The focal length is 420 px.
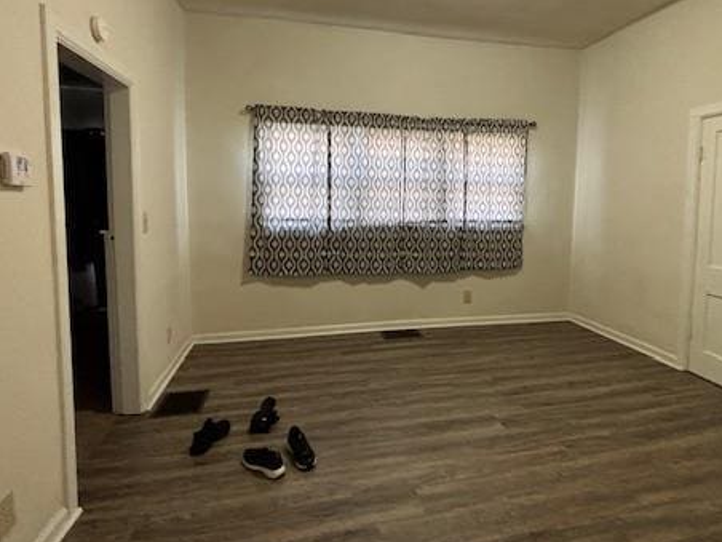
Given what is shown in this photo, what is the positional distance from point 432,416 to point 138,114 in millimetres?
2475

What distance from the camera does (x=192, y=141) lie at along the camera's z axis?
357 cm

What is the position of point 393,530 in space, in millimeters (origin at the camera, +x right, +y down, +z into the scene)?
(141, 990, 1730)

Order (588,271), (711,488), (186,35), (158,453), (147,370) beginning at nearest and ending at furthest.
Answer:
1. (711,488)
2. (158,453)
3. (147,370)
4. (186,35)
5. (588,271)

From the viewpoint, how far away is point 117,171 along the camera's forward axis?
2408 millimetres

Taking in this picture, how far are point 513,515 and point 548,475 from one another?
13.7 inches

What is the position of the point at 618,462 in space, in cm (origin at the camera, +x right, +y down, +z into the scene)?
(128, 93, 206)

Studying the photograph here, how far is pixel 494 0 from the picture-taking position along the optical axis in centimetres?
296

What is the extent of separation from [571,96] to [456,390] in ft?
10.6

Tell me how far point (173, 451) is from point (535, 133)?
3.95 m

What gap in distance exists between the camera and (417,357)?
345 cm

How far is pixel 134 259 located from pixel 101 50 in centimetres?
110

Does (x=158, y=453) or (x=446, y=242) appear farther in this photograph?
(x=446, y=242)

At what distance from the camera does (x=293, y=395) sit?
9.38 ft

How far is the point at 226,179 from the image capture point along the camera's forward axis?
3.65 metres

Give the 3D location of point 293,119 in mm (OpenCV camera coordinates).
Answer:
(-571, -1335, 3550)

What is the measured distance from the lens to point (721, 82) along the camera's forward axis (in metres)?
2.54

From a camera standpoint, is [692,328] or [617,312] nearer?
[692,328]

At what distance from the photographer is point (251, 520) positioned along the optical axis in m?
1.82

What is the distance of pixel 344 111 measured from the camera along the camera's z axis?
3.65m

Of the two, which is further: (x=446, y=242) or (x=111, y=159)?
(x=446, y=242)

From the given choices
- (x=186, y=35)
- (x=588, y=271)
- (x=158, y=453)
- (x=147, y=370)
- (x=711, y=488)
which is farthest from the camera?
(x=588, y=271)

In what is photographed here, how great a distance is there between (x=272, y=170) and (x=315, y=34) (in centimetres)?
126
